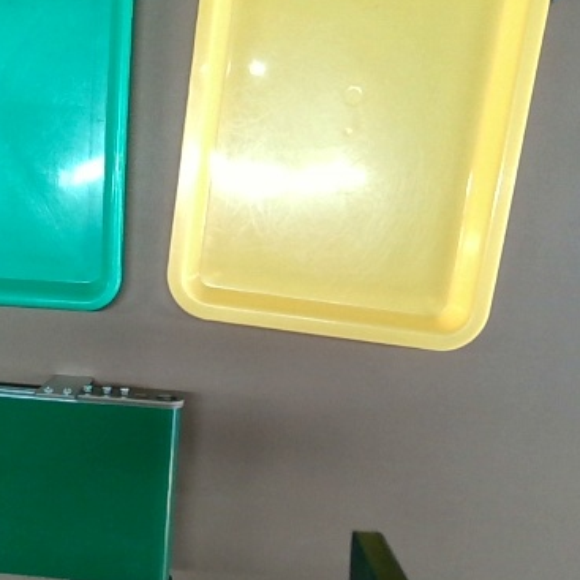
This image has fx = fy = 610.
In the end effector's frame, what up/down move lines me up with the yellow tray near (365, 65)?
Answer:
up 0.228 metres
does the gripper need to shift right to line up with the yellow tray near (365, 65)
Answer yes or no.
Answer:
yes
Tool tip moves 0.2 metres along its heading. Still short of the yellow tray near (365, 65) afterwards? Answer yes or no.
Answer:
yes
